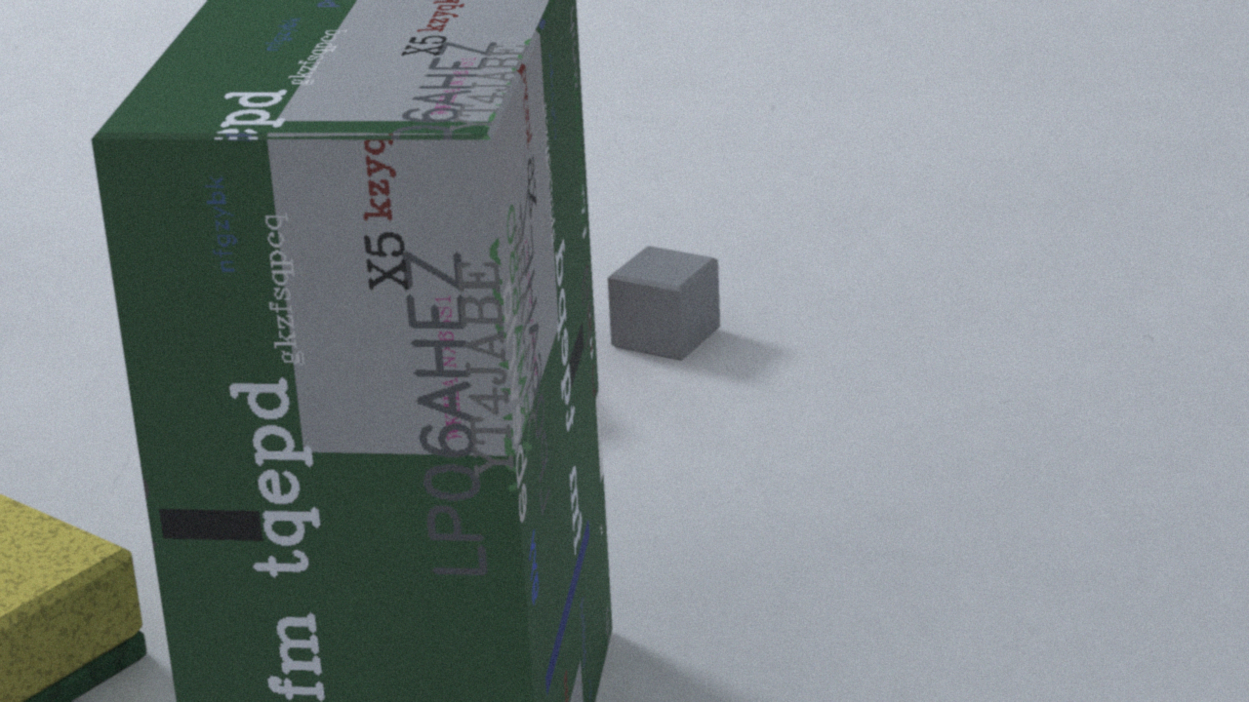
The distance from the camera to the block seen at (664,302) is 664 millimetres.
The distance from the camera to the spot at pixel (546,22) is 454 millimetres.
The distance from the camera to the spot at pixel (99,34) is 934 millimetres.
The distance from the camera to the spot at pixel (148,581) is 581 millimetres.
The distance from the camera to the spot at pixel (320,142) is 406 millimetres.
